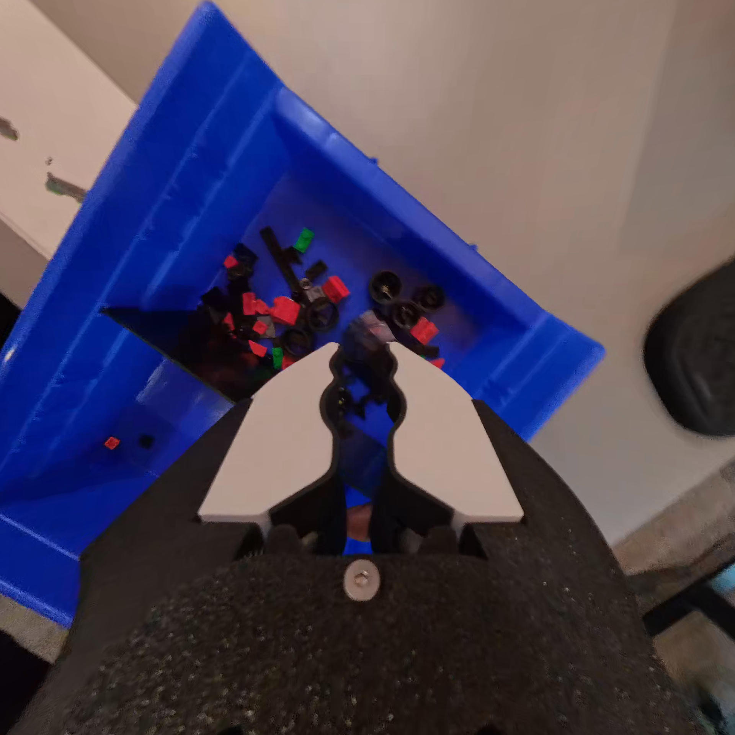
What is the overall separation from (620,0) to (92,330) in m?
0.382

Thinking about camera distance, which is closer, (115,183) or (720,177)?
(115,183)

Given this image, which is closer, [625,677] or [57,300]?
[625,677]

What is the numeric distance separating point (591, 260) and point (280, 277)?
0.233 metres

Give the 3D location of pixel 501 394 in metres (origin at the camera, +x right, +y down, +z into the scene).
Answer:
(0.077, 0.016, 0.178)

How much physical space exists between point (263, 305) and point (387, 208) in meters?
0.111

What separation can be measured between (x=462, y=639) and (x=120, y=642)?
0.048m

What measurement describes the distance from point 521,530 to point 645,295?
10.53 inches

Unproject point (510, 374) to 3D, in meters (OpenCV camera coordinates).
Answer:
(0.085, 0.004, 0.183)

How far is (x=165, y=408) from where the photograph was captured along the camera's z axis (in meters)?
0.247

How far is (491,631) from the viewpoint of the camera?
4.5 centimetres

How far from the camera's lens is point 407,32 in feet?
0.666

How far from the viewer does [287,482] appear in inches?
2.74

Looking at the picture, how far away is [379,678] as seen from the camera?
0.133 feet

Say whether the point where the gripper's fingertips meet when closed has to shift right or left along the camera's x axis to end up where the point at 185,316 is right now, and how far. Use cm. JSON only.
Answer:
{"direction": "left", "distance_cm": 12.3}

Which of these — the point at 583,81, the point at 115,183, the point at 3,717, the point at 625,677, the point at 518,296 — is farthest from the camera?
the point at 3,717

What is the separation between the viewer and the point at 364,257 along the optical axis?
227 mm

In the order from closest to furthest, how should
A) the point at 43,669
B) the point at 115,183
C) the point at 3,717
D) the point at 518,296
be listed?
the point at 115,183
the point at 518,296
the point at 3,717
the point at 43,669

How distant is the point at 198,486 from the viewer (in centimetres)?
6.8

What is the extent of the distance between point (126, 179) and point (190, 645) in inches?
6.44

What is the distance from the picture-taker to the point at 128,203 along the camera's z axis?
0.136m

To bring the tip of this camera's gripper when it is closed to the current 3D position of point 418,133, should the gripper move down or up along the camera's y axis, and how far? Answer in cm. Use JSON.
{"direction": "up", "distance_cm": 15.4}

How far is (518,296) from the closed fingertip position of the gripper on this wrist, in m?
0.107

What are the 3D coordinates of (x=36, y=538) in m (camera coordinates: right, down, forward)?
(-0.193, 0.100, 0.180)

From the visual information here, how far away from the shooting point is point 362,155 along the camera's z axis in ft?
0.561

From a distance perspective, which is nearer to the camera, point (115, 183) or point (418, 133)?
point (115, 183)

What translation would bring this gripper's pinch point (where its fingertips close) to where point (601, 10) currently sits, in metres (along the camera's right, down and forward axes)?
(0.155, -0.225, 0.057)
